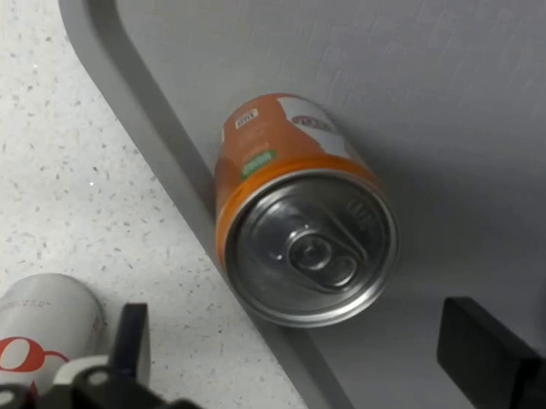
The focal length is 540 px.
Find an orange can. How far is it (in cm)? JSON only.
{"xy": [306, 223], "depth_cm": 16.1}
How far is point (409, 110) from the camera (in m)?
0.25
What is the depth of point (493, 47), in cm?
23.4
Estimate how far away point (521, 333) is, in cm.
30.2
